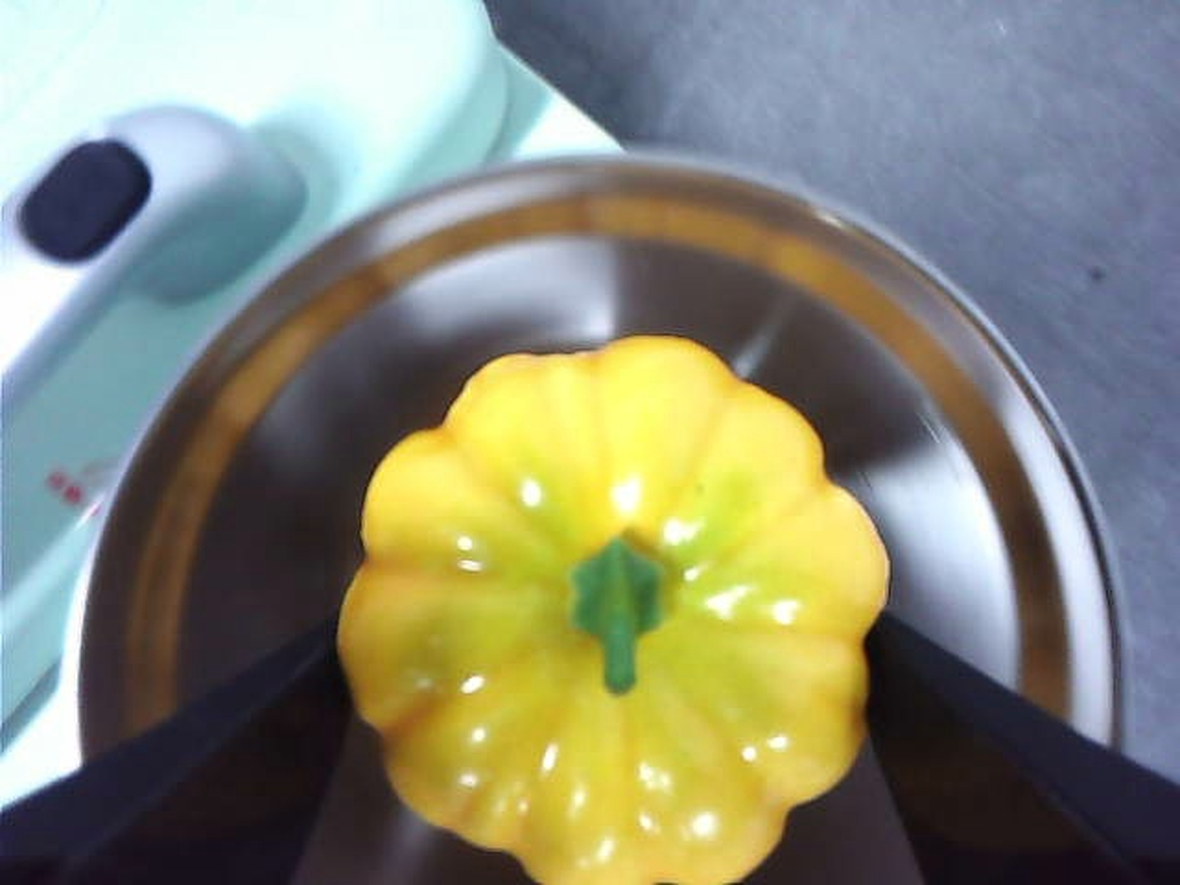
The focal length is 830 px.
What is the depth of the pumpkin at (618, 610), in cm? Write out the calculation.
Real size ≈ 6.9 cm
Edges: (361, 570), (861, 648)
Size in the image = √((861 − 361)² + (648 − 570)²) = 506 px
Depth = focal length × real size ÷ size in the image = 830 × 6.9 ÷ 506 = 11.3 cm
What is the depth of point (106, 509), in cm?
12.4
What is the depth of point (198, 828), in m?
0.083
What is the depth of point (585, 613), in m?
0.106
